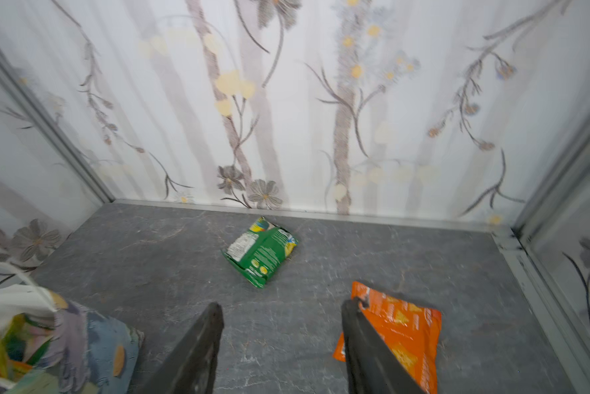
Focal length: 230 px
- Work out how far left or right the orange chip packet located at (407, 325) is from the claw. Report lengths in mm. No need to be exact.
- Right by 202 mm
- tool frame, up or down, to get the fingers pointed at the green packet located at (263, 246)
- Down
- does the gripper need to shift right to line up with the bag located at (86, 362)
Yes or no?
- No
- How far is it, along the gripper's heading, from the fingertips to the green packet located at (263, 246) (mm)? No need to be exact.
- 329 mm
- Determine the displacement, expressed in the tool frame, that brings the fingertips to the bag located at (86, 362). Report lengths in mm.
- Left by 222 mm; down by 200 mm; forward by 88 mm
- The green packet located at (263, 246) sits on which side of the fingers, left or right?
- Left
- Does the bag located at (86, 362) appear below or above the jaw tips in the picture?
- Below
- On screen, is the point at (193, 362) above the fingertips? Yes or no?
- No
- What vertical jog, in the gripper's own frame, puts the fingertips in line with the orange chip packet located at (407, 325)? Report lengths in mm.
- Down by 253 mm
